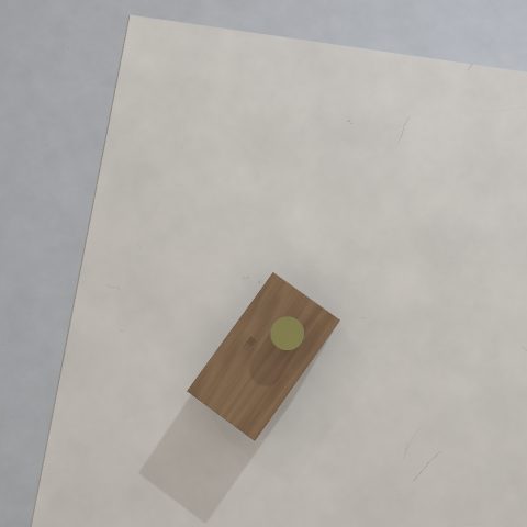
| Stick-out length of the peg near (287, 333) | 0.7 inches |
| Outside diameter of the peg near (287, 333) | 1.1 inches |
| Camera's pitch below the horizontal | 82° |
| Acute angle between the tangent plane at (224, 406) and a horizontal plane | 0° |
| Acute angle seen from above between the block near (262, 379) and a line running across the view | 54° |
